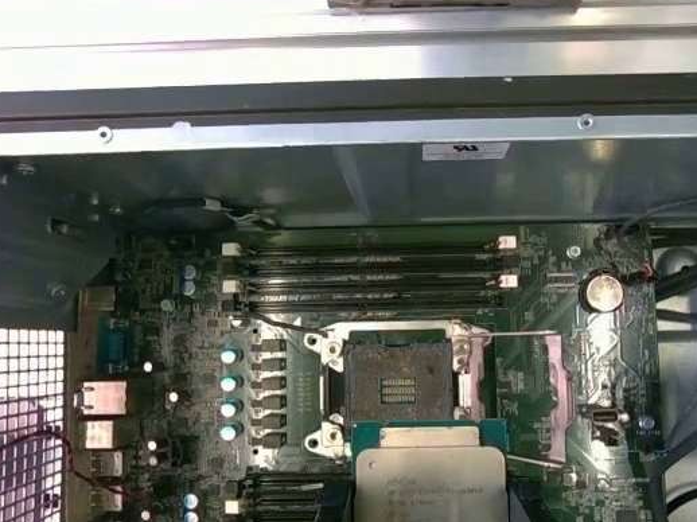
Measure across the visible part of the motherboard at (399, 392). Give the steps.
True size ≈ 30.0 cm
Edges: (82, 394), (657, 391)
Apparent size = √((657 − 82)² + (394 − 391)²) = 575 px
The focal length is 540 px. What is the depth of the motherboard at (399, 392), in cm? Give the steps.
Depth = focal length × true size / apparent size = 540 × 30.0 / 575 = 28.2 cm
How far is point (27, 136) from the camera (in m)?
0.154
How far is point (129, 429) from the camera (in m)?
0.283
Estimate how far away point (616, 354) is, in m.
0.293
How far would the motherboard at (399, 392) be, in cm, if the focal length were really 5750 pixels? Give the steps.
Depth = focal length × true size / apparent size = 5750 × 30.0 / 575 = 300.0 cm
